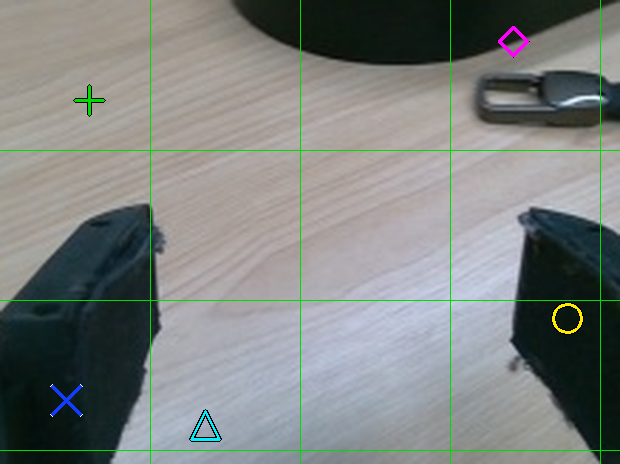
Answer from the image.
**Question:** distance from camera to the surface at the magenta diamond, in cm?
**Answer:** 23.5 cm

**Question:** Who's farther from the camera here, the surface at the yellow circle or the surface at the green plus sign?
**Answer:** the surface at the green plus sign

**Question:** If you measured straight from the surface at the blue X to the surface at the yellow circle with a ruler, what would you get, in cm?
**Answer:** 6.6 cm

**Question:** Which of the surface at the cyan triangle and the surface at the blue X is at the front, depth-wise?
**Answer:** the surface at the blue X

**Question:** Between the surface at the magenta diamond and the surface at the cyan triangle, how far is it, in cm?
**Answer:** 18.1 cm

